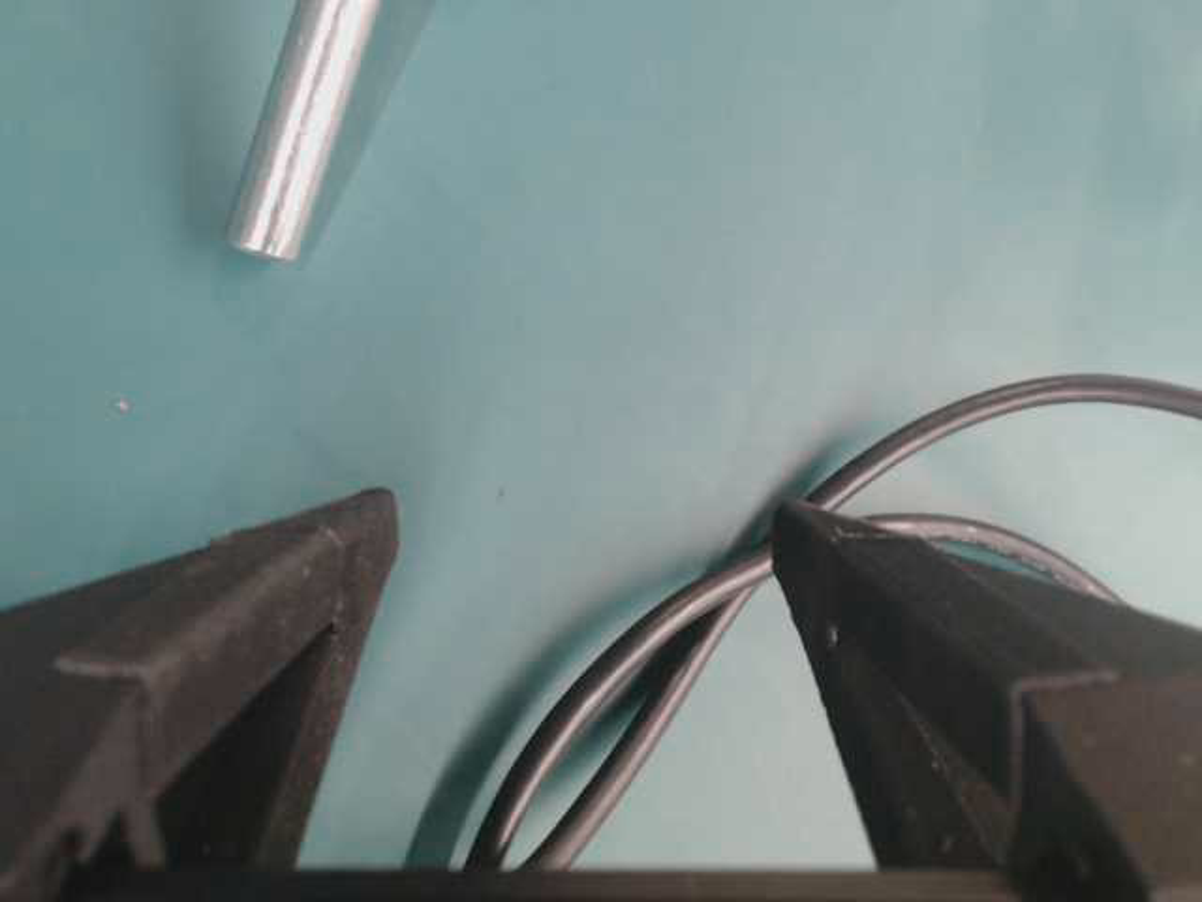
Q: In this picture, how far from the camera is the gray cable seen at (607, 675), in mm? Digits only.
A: 183
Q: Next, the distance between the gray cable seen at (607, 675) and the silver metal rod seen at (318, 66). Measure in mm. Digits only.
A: 99
